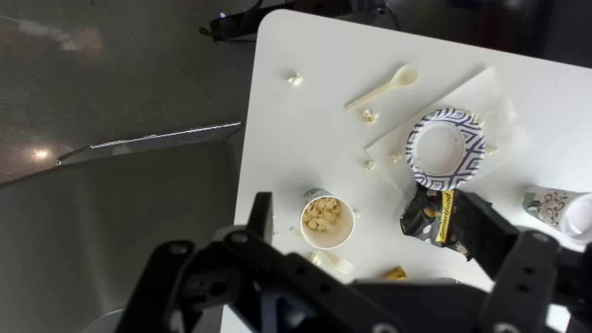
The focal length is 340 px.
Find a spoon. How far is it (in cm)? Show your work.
Location: (383, 87)
Endpoints: (344, 106), (416, 70)
Size in the image = √((416 − 344)² + (106 − 70)²) = 80 px
Real size ≈ 14.6 cm
Depth = focal length × real size ÷ size in the image = 340 × 14.6 ÷ 80 = 62.0 cm
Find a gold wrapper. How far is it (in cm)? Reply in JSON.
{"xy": [395, 273], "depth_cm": 68.2}
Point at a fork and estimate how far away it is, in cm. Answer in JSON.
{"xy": [336, 261], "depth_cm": 67.1}
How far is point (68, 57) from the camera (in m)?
1.241
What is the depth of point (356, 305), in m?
0.076
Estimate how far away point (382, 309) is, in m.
0.075
